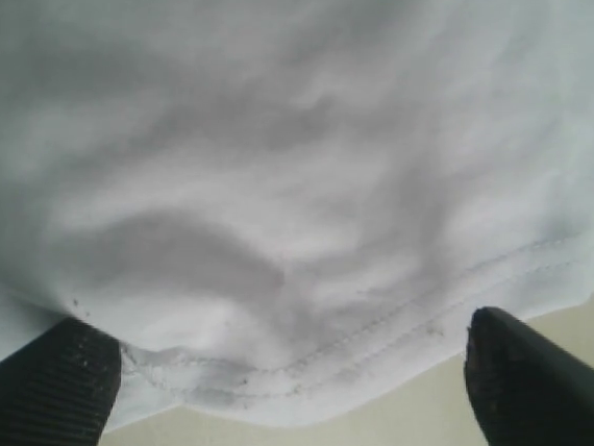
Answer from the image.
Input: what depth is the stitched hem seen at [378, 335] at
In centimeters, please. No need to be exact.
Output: about 14cm
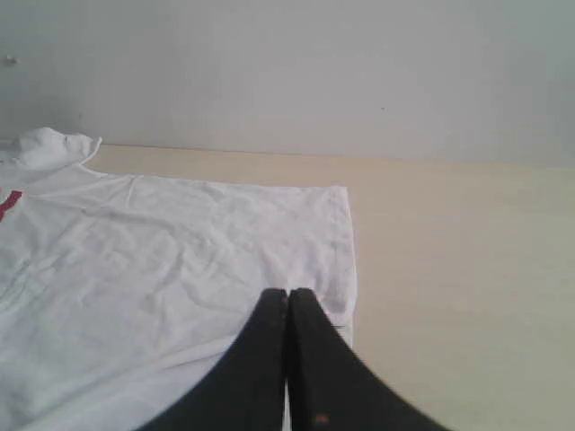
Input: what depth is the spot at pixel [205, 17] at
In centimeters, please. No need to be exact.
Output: about 58cm
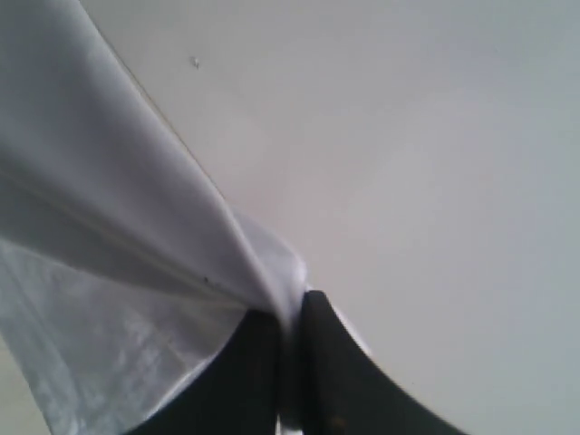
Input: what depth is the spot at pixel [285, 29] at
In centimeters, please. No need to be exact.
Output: about 49cm
